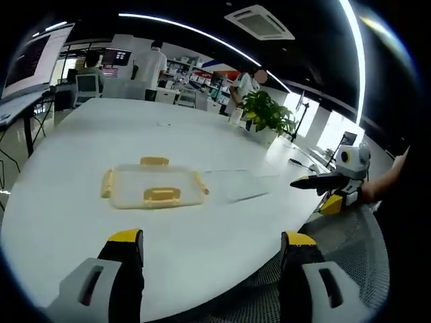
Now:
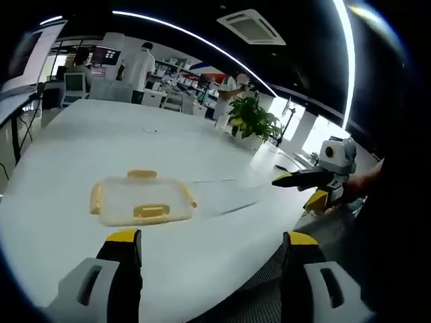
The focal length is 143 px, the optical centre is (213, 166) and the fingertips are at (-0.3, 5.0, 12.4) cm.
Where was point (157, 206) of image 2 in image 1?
[168, 190]
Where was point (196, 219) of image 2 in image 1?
[208, 205]
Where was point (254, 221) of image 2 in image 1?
[267, 211]
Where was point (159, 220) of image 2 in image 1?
[169, 204]
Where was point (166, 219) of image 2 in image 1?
[177, 203]
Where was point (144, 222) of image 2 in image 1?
[154, 205]
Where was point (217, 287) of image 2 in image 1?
[223, 276]
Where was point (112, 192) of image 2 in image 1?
[124, 178]
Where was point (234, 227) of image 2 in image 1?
[246, 215]
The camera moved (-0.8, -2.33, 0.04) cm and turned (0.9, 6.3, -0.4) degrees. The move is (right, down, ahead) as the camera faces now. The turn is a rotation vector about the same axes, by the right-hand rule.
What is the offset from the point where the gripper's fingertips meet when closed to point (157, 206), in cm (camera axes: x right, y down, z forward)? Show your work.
Match in image 1: (168, 190)
Lens distortion: too large to triangulate
Estimated depth ~ 20.1 cm
Right of the camera ~ -8.5 cm
Down from the camera ~ 6.2 cm
From the fingertips = (right, down, depth) - fingertips = (-8.5, 6.2, 20.1) - (-0.3, 5.0, 12.4) = (-8.2, 1.2, 7.7) cm
Is that point where the fingertips would close? no
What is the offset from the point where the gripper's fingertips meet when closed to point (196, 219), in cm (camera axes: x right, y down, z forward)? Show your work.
Match in image 1: (208, 205)
Lens distortion: too large to triangulate
Estimated depth ~ 25.5 cm
Right of the camera ~ -3.1 cm
Down from the camera ~ 10.0 cm
From the fingertips = (right, down, depth) - fingertips = (-3.1, 10.0, 25.5) - (-0.3, 5.0, 12.4) = (-2.8, 5.0, 13.1) cm
Is that point where the fingertips would close? no
